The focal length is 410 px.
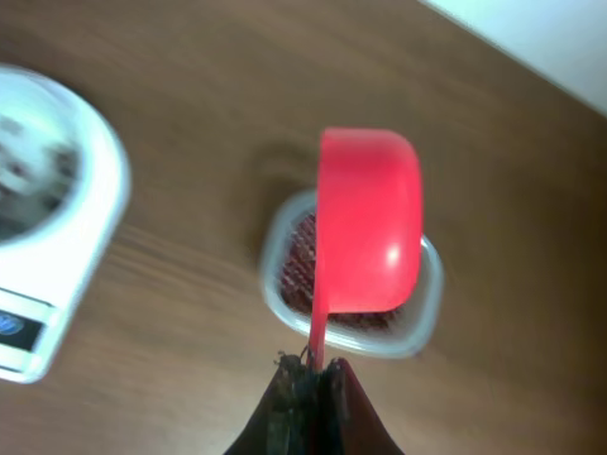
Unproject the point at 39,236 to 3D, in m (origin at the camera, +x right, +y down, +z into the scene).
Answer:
(-0.196, 0.007, 0.312)

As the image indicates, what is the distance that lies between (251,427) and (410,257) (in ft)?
0.175

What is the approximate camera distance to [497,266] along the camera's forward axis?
499mm

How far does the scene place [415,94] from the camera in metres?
0.490

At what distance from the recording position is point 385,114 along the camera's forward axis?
18.60 inches

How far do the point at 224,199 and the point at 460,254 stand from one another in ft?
0.928

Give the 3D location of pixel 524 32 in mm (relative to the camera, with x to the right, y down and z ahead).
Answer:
(284, -252, 512)

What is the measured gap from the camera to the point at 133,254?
36.8 cm

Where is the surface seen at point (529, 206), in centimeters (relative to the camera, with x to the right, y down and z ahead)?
(29.9, -2.8, 52.8)

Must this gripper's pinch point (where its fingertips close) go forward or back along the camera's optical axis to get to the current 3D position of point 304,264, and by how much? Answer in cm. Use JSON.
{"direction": "forward", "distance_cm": 27.3}

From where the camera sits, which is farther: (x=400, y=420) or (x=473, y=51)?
(x=473, y=51)

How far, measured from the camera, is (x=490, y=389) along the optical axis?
0.472m

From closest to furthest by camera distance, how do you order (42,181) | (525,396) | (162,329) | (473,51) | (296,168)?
(42,181), (162,329), (296,168), (525,396), (473,51)

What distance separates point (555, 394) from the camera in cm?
50.4

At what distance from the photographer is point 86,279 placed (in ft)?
1.160

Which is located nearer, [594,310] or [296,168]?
[296,168]

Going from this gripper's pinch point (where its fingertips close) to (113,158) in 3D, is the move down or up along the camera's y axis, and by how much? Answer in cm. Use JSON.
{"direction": "up", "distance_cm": 9.2}

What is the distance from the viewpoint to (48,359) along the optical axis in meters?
0.336

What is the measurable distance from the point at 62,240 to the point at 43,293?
4.3cm

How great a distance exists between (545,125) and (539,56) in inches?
3.70

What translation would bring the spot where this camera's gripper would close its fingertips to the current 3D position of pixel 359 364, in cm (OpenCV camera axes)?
(5.5, 10.7, 32.8)

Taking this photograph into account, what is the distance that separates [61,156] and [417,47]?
40.9cm

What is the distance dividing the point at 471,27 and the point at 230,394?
530mm

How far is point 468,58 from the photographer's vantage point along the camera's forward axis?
1.725 ft

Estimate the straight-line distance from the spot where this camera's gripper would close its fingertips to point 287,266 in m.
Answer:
0.267

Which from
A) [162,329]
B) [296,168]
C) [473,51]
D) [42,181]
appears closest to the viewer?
[42,181]

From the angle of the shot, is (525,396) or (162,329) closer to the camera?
(162,329)
